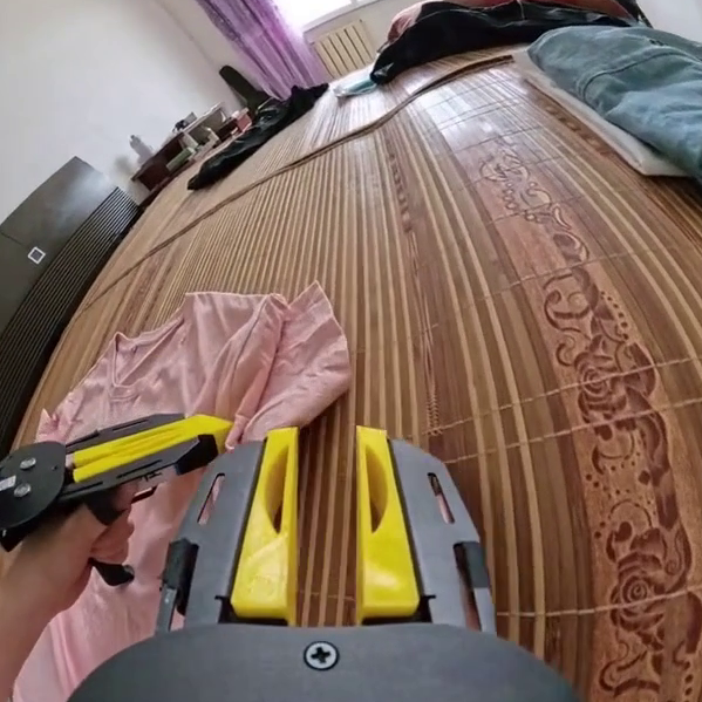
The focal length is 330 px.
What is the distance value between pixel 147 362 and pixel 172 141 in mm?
2186

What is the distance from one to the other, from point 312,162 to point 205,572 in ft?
2.063

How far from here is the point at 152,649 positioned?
1.28 inches

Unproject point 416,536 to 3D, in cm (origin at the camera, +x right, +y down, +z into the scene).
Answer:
(1.6, 4.2, 6.7)

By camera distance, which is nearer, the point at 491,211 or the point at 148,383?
the point at 491,211

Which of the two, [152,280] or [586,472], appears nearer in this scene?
[586,472]

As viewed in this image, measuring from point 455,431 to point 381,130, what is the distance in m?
0.519

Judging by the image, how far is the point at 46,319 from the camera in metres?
1.180

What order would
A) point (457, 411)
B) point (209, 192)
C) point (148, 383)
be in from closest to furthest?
point (457, 411) → point (148, 383) → point (209, 192)

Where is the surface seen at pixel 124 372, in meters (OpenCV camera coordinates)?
(-0.346, 0.024, 0.434)

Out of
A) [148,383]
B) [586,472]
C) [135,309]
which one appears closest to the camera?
[586,472]

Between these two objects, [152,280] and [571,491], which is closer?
[571,491]

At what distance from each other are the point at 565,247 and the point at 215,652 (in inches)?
9.91

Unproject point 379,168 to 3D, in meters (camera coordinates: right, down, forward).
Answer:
(0.040, -0.248, 0.416)

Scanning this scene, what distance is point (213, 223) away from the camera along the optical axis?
61.4cm

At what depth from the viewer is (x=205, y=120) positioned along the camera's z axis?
1.986 metres

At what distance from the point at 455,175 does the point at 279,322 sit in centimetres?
22.5

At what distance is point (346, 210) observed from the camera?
15.26 inches

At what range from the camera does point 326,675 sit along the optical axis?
0.109ft

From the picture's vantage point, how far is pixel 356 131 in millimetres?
536

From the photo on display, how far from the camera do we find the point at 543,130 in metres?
0.268

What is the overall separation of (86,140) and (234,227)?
2.327 metres

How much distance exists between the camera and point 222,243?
523 millimetres
